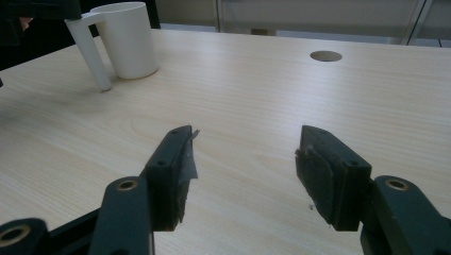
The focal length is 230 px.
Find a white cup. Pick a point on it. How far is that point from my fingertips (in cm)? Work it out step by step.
Where the fingertips would meet: pixel (243, 140), depth ≈ 11.2 cm
White cup: pixel (119, 18), depth ≈ 29.4 cm
Ahead = object depth − fingertip depth = 29.4 − 11.2 = 18.2 cm
Right of the fingertips ≈ -14.4 cm
Down from the fingertips ≈ -14.6 cm
Distance = √(ahead² + right² + down²) = √(18.2² + (-14.4)² + (-14.6)²) = 27.4 cm
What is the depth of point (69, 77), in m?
0.384
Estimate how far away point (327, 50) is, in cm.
40.4
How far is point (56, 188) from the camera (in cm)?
19.8
